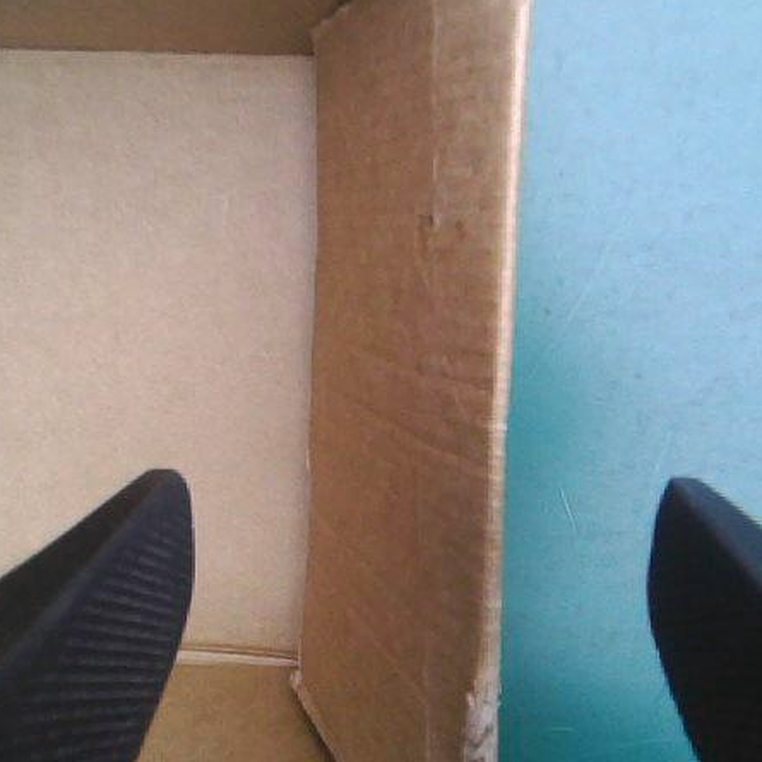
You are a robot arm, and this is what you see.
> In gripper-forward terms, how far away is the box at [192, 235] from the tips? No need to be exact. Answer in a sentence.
That'd be 14 cm.
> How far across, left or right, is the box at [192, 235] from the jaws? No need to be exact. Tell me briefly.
7 cm to the left, more or less.
